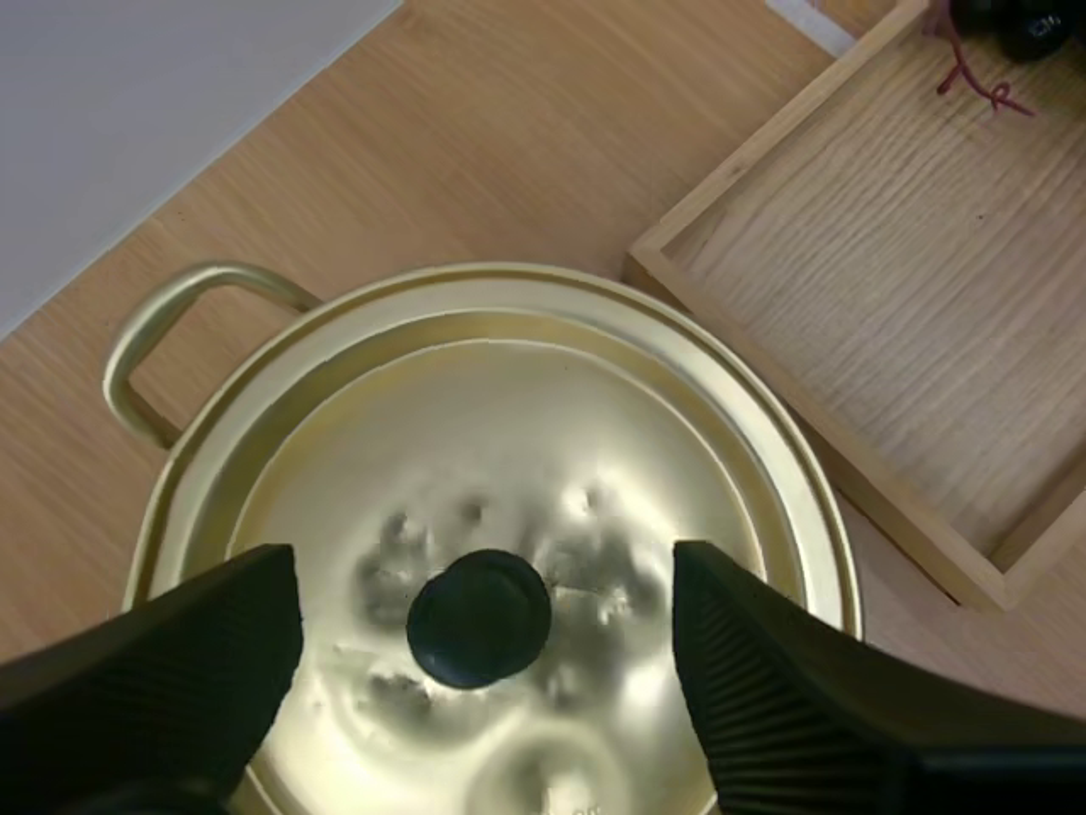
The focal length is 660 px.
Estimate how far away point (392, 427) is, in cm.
16.8
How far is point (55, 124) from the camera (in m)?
0.268
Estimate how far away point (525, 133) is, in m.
0.257
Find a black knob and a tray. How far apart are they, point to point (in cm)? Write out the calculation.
Black knob: pixel (477, 615), depth ~ 13.0 cm
Tray: pixel (883, 323), depth ~ 22.8 cm
Difference in the image plane ~ 14.7 cm
Depth difference = 22.8 - 13.0 = 9.8 cm
Distance = sqrt(difference in the image plane**2 + depth difference**2) = sqrt(14.7**2 + 9.8**2) = 17.7 cm
